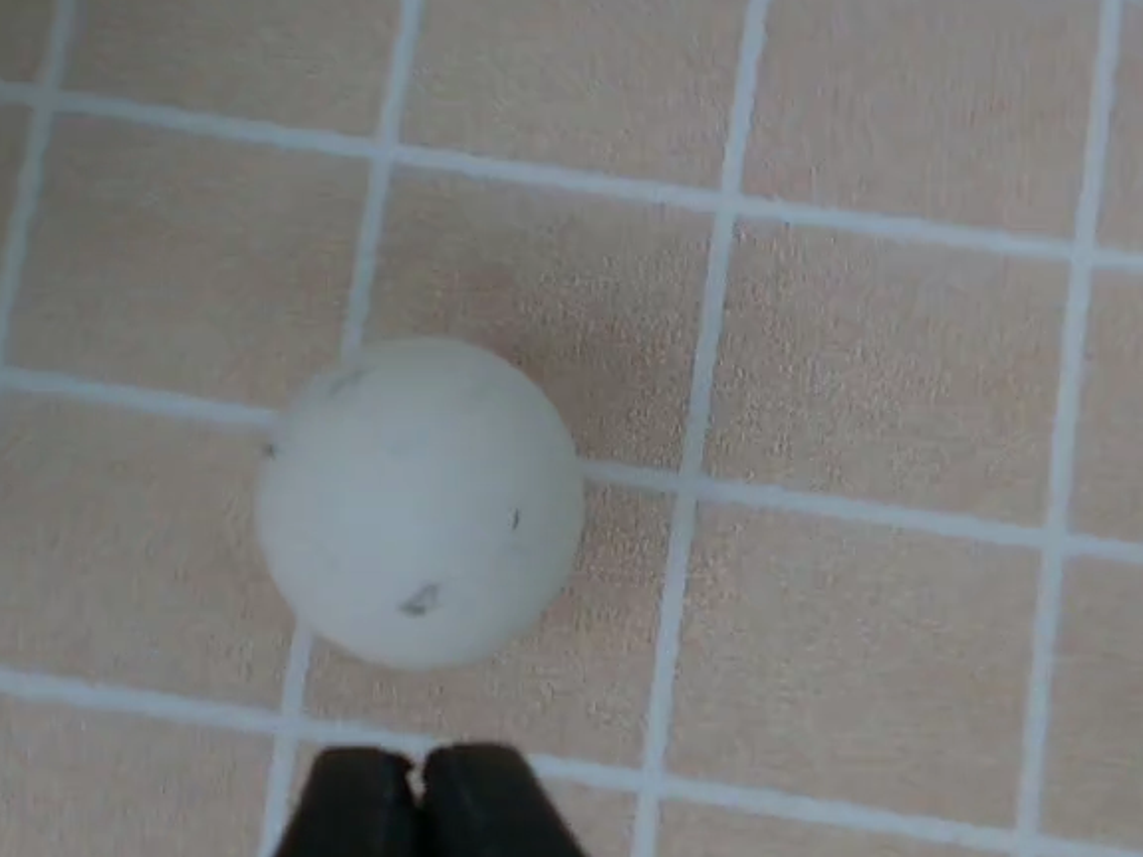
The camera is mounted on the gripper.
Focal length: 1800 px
Depth of the ball seen at (419,487) from the viewer? I need it in centimeters. Answer in JSON.
=> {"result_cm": 20.1}
teleop here, will the ball seen at (419,487) fit between the pads at 6 centimetres open? Answer in JSON.
=> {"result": true}
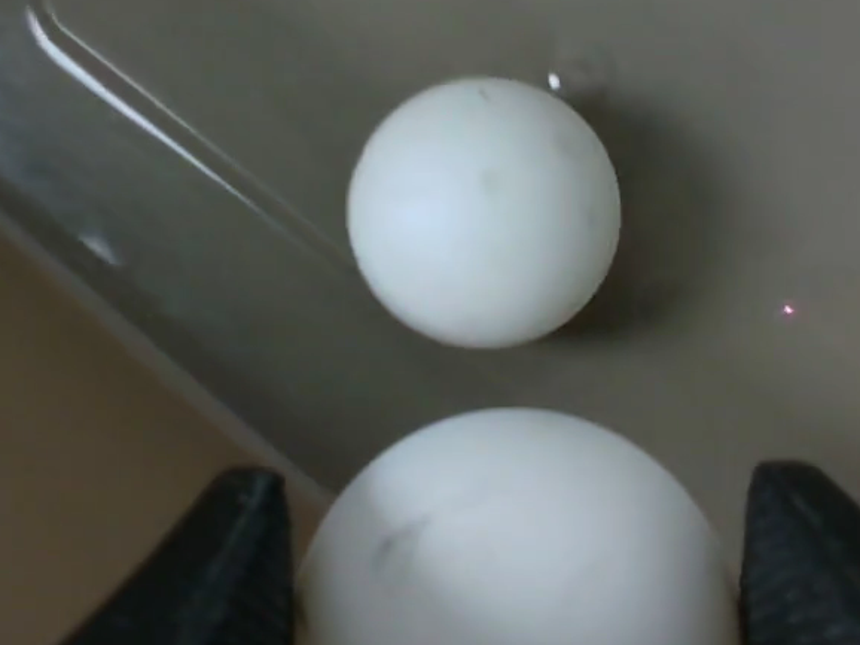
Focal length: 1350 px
Depth of the ball seen at (482,189) from the viewer? I need it in centimeters. Answer in JSON.
=> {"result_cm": 17.7}
